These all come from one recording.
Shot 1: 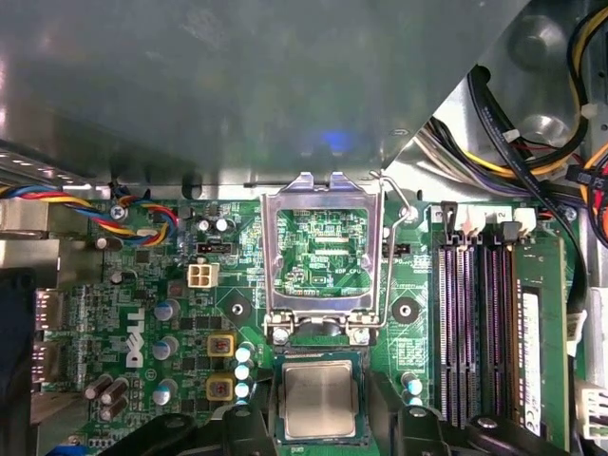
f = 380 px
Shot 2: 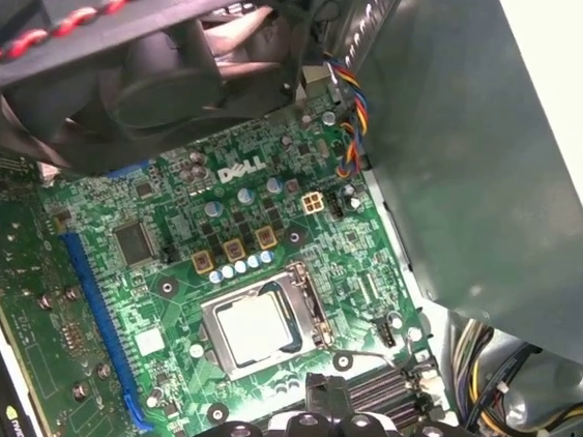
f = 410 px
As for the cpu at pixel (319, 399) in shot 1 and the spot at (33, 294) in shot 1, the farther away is the cpu at pixel (319, 399) in shot 1.
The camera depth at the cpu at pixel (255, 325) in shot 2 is 22.2 cm.
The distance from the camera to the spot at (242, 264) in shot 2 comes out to 22.2 cm.
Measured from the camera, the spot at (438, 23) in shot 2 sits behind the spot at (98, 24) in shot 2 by 3.7 cm.
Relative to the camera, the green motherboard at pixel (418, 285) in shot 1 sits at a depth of 17.0 cm.
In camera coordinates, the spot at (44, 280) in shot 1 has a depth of 14.2 cm.
